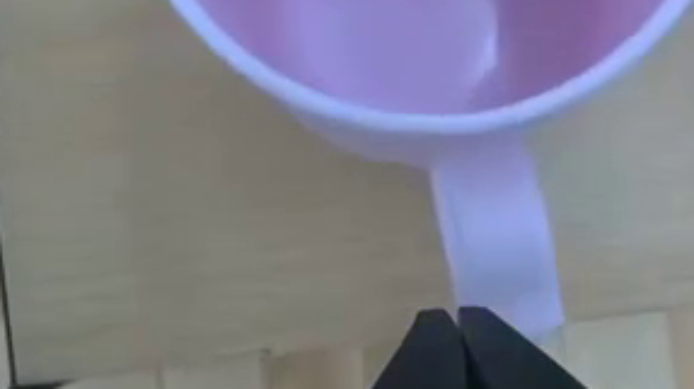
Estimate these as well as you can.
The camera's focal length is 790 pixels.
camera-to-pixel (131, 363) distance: 19.6cm.
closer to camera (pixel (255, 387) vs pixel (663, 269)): Pixel (663, 269).
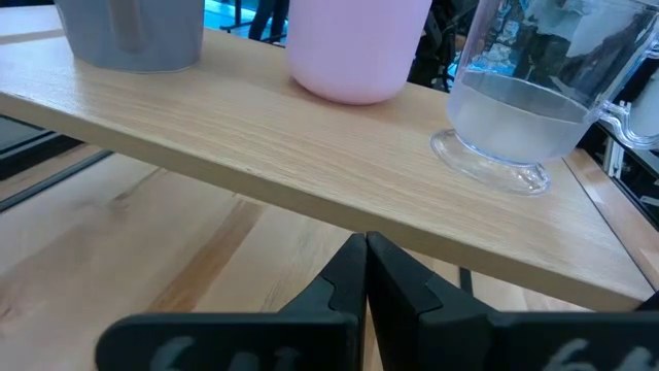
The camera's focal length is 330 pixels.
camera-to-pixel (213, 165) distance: 13.5cm.
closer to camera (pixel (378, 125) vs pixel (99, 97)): Pixel (99, 97).
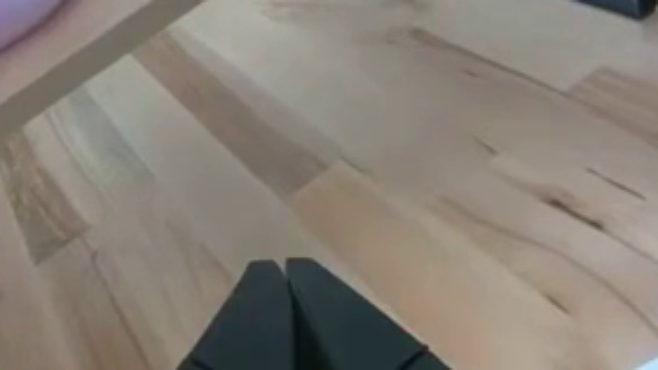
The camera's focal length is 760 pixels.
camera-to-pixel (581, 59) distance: 38.9cm.
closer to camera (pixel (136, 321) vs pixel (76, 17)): Pixel (76, 17).
